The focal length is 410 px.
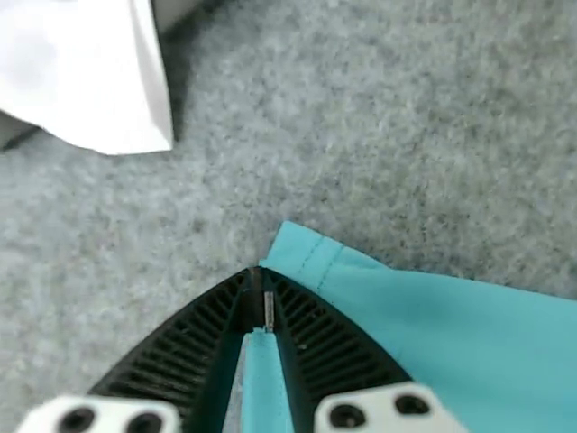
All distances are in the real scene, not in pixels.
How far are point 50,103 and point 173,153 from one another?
32mm

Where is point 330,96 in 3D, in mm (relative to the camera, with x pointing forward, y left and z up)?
(111, -14, 31)

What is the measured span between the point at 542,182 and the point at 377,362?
7.7 centimetres

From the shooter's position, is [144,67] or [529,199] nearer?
[144,67]

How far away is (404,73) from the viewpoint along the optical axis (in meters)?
0.11

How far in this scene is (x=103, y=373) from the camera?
130 millimetres

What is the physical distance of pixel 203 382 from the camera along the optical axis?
0.08 meters

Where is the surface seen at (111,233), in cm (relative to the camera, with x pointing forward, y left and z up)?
(11.8, 4.8, -0.6)

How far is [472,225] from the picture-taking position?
12.3 cm

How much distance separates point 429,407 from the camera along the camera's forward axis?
7.3cm

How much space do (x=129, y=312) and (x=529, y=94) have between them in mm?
131

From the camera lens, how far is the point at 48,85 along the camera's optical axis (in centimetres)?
10.3

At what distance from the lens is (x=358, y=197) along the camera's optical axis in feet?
0.39

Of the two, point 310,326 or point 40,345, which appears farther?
point 40,345

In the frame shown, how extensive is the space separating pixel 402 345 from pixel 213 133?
0.273 ft

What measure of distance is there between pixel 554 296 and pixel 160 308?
0.393 feet

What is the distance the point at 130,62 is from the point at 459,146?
0.09 m

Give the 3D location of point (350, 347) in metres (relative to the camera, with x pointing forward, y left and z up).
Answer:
(0.091, -0.016, -0.030)

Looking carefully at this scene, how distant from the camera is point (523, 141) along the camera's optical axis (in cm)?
11.7

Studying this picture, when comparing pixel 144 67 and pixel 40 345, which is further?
pixel 40 345

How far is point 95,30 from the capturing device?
0.10 meters
